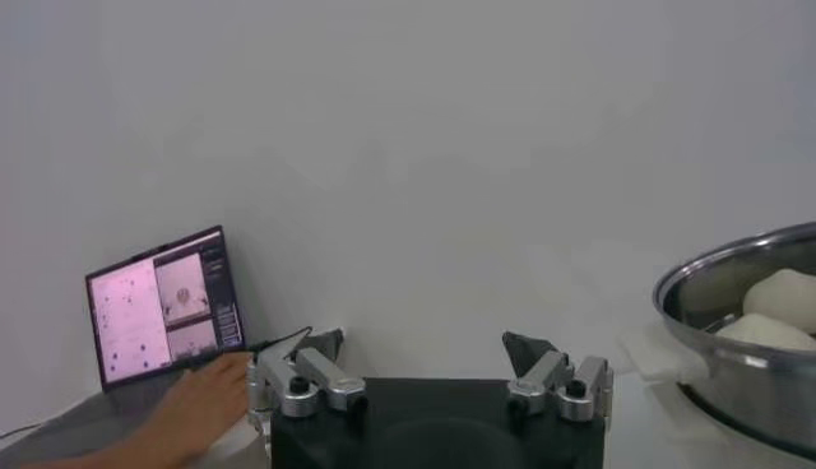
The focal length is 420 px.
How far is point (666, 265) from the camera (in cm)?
64.2
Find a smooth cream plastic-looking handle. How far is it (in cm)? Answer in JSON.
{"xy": [664, 361], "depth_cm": 33.3}
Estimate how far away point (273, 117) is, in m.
0.767
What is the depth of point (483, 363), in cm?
73.0
